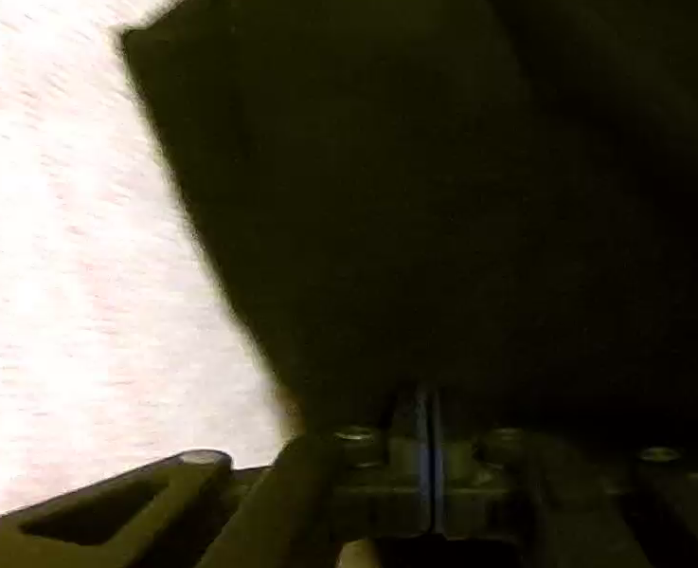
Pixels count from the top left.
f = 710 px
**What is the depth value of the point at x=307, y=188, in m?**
~0.181 m

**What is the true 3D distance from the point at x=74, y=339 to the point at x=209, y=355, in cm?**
~3.6 cm

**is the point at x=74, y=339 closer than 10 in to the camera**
yep

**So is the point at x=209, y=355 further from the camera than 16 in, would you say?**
nope

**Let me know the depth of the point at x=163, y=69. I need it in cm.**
~19.6 cm

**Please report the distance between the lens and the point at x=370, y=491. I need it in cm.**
~10.5 cm

